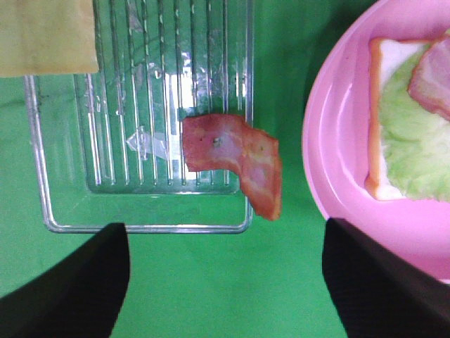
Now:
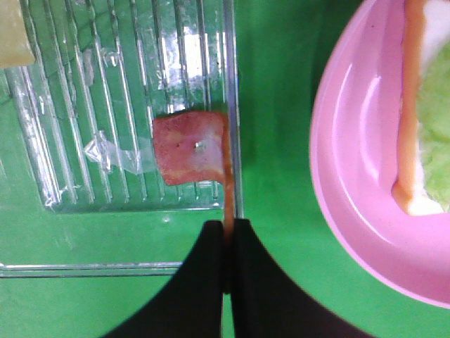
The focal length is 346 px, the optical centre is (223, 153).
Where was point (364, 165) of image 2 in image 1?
[342, 161]
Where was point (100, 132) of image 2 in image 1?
[141, 127]
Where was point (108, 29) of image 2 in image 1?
[157, 51]
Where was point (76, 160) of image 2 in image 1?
[118, 149]
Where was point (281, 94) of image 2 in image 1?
[281, 104]
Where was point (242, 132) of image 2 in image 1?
hidden
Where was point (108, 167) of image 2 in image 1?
[144, 155]
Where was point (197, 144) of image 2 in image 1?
[216, 139]
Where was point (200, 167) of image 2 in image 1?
[216, 158]
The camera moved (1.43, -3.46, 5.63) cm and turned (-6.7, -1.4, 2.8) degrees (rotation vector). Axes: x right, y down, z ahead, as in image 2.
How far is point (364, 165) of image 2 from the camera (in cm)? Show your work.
Match in image 1: (342, 161)
Lens distortion: small
Corrected for the turn = (342, 161) rotated by (6.7, 1.4, -2.8) degrees = (351, 114)
Parallax in y = 114 − 165 = -51 px
Pixels from centre = 114 − 153 = -39 px
Depth = (focal length × move down − pixels from centre × move ahead) / parallax = (346 × (-3.46) − (-39) × 5.63) / (-51) = (-1197.16 − (-219.57)) / (-51) = -977.59 / (-51) = 19.2 cm
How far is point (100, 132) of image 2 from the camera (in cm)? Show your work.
Match in image 1: (141, 127)
Lens distortion: small
Corrected for the turn = (141, 127) rotated by (6.7, 1.4, -2.8) degrees = (147, 90)
Parallax in x = 147 − 100 = 47 px
Pixels from centre = 147 − 223 = -76 px
Depth = (focal length × move right − pixels from centre × move ahead) / parallax = (346 × 1.43 − (-76) × 5.63) / 47 = (494.78 − (-427.88)) / 47 = 922.66 / 47 = 19.6 cm
